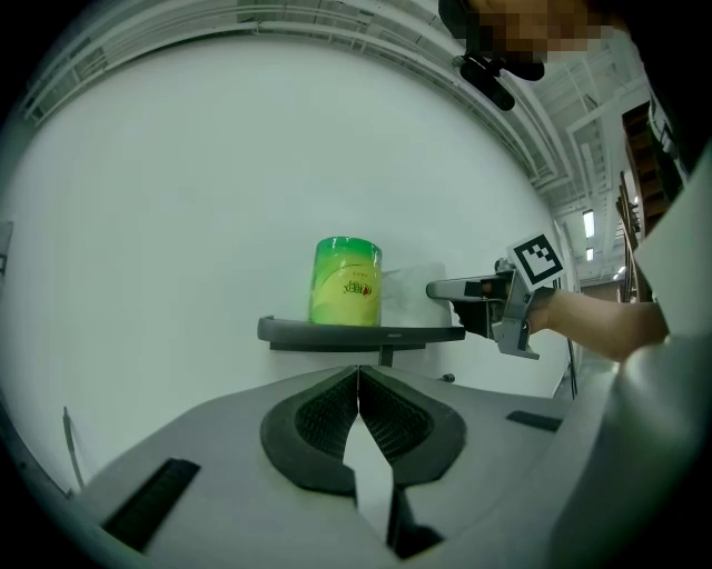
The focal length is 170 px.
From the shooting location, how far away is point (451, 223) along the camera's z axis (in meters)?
0.393

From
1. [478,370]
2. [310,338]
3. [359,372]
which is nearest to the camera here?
[359,372]

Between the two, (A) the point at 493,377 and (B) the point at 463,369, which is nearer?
(B) the point at 463,369

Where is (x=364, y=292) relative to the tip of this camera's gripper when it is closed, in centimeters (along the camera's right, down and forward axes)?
(0.0, -4.4, 7.5)

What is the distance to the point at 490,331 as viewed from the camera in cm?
20.8

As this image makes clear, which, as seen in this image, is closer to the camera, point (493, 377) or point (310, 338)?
point (310, 338)

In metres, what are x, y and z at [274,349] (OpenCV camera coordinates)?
(-0.120, 0.095, 0.220)

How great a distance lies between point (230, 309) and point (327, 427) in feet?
0.716

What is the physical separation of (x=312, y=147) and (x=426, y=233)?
0.310 m

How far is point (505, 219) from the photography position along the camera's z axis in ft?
1.825

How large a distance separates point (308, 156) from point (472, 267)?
1.546 ft

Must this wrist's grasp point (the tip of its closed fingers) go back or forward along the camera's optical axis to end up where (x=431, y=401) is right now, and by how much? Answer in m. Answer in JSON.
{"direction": "back", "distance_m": 0.052}

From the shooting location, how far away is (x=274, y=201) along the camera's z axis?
0.247 m

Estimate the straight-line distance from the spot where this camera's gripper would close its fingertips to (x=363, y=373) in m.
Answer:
0.012

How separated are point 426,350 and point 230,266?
378 millimetres

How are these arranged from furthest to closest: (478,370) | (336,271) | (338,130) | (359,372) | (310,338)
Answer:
(478,370) → (338,130) → (336,271) → (310,338) → (359,372)

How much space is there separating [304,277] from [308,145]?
283mm

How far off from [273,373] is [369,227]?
29.4cm

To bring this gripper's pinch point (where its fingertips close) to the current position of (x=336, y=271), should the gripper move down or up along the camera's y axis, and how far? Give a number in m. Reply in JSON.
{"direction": "up", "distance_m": 0.067}

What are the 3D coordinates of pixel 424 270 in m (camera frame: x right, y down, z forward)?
(0.107, -0.021, 0.257)

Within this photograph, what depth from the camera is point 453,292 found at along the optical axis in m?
0.204

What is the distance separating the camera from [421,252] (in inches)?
13.30

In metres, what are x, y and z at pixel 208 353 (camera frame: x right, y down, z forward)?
(-0.214, 0.101, 0.185)

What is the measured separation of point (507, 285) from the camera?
16.6 centimetres

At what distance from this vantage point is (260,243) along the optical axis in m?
0.233

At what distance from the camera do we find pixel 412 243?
1.092 ft
